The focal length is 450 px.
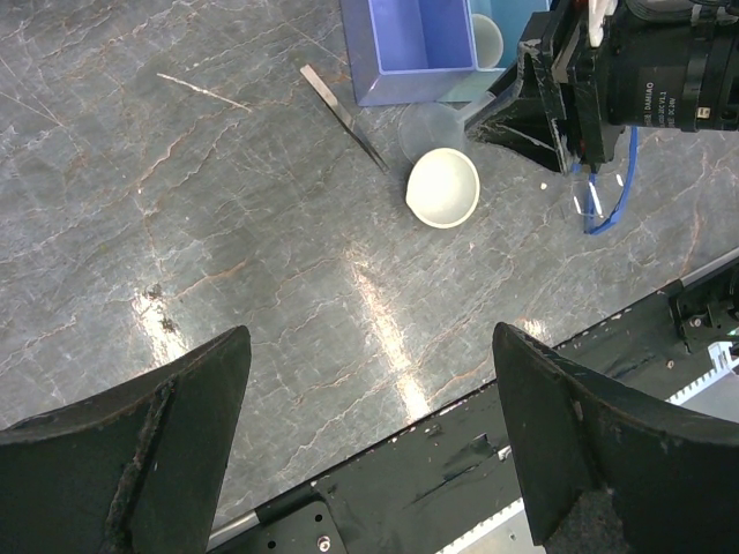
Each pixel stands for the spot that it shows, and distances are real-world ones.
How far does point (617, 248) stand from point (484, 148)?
7.14 inches

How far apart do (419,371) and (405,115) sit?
222mm

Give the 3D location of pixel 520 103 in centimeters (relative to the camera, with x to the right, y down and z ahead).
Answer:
(7.9, -9.7, 24.7)

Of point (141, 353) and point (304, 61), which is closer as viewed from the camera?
point (141, 353)

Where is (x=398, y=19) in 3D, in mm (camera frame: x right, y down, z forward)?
(20, -221, 381)

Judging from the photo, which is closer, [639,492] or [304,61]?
[639,492]

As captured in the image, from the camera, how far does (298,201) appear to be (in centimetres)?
36.1

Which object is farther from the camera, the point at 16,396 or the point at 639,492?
the point at 16,396

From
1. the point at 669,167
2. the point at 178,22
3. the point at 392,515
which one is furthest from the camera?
the point at 669,167

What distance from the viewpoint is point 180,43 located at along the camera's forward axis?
0.332 m

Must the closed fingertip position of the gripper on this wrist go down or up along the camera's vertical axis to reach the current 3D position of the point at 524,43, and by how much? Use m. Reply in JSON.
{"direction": "up", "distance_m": 0.126}

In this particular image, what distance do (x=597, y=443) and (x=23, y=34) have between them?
40.4cm

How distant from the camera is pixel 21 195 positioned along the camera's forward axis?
0.994ft

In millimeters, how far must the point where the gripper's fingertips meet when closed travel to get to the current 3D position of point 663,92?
176

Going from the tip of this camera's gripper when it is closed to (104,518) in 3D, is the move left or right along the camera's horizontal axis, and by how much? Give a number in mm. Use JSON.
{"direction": "left", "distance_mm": 41}

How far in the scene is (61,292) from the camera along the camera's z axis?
31.1 cm

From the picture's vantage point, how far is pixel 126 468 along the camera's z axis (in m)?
0.075

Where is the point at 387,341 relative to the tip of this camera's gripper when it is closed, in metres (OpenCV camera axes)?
(0.012, 0.035, 0.237)

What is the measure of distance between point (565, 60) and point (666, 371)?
414mm

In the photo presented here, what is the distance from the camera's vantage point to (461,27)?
0.331 meters

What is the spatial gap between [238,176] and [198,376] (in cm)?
26.9

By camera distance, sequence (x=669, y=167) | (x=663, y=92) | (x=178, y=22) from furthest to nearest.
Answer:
(x=669, y=167)
(x=178, y=22)
(x=663, y=92)

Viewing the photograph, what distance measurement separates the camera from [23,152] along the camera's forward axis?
303 mm

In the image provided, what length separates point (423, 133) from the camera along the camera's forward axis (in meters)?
0.394

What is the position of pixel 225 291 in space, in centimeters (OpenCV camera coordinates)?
(-11.5, 1.0, 34.5)

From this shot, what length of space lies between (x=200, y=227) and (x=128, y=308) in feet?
0.253

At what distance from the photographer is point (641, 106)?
0.213 metres
